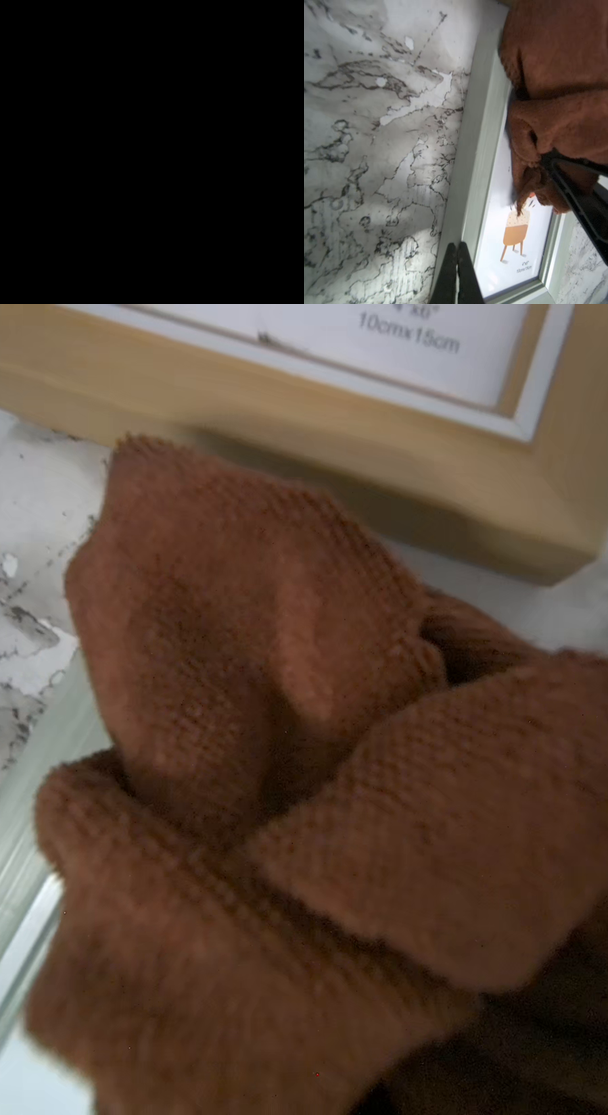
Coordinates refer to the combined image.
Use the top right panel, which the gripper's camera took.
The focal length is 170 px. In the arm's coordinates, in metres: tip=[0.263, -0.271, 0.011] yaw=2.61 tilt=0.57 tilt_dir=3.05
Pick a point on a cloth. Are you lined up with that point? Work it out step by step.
Cloth: at (572, 105)
Going straight down, the gripper lands at: (444, 241)
Error right in the image: about 0.045 m
Error up in the image: about 0.074 m
Image right, in the arm's axes = (cos(yaw), sin(yaw)) = (cos(2.61), sin(2.61)) = (-0.862, 0.507)
Image up, in the arm's axes = (-sin(yaw), cos(yaw)) = (-0.507, -0.862)
Move = error right * image right + error up * image up = 0.045 * (-0.862, 0.507) + 0.074 * (-0.507, -0.862) = (-0.076, -0.041) m
Goal = tip + move = (0.263, -0.271) + (-0.076, -0.041) = (0.187, -0.312) m
Length of the move = sqrt((-0.076)^2 + (-0.041)^2) = 0.086 m
Lined up (within 0.02 m)? 0.086 >= 0.02, so no
